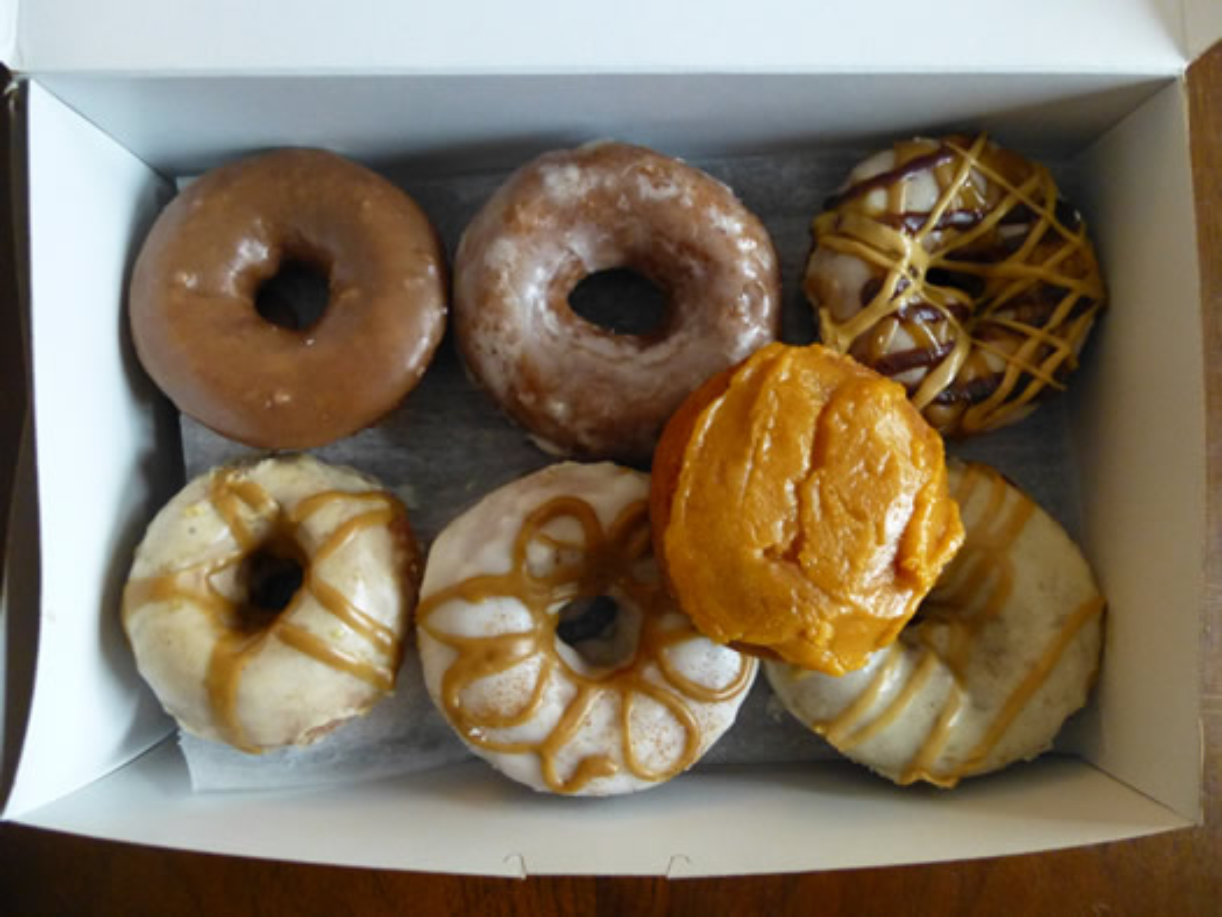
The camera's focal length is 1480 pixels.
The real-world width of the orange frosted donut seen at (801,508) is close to 7.8 centimetres.
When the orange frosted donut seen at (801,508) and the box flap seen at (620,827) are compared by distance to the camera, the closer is the orange frosted donut.
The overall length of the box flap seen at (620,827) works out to 30.9 centimetres.
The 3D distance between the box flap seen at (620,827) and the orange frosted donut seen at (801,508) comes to 11.1 centimetres.
